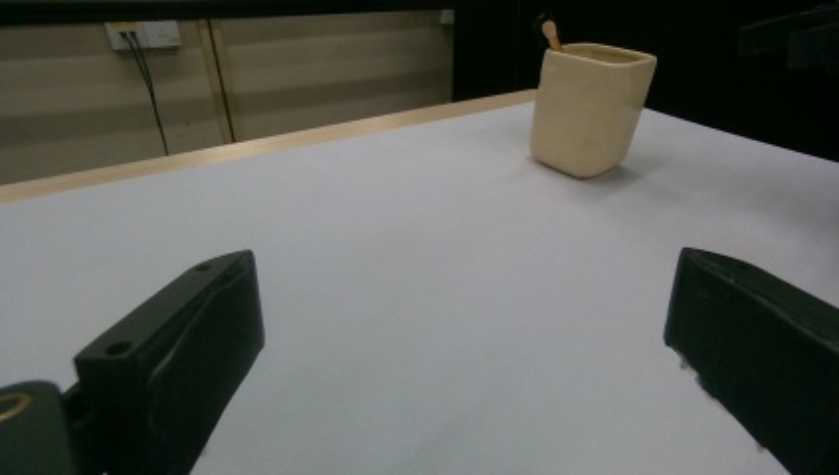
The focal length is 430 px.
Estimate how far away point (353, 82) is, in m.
1.64
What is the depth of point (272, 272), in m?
0.29
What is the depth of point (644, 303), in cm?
27.7
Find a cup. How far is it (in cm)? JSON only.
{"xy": [592, 109], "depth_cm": 38.2}
